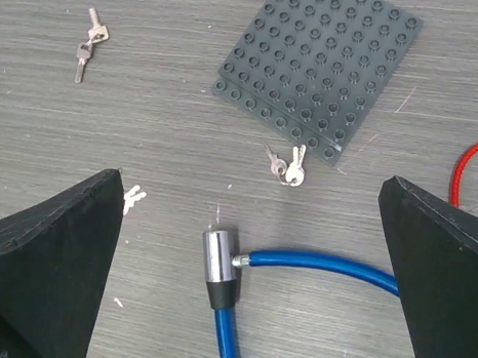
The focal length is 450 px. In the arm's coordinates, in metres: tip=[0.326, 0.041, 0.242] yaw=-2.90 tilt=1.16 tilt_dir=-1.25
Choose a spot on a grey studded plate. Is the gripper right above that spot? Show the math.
Grey studded plate: pixel (317, 60)
Spot straight below the gripper: (304, 225)
Offset right in the picture ≈ 0.014 m
Offset up in the picture ≈ 0.133 m
Picture right, in the arm's axes = (cos(yaw), sin(yaw)) = (cos(-2.90), sin(-2.90)) = (-0.971, -0.239)
Picture up, in the arm's axes = (-sin(yaw), cos(yaw)) = (0.239, -0.971)
Move = offset right · picture right + offset up · picture up = 0.014 · (-0.971, -0.239) + 0.133 · (0.239, -0.971) = (0.018, -0.132) m
Goal = tip + move = (0.326, 0.041) + (0.018, -0.132) = (0.344, -0.091) m
Length of the move = √(0.018² + (-0.132)²) = 0.133 m
Lined up (within 0.02 m)? 0.133 ≥ 0.02, so no
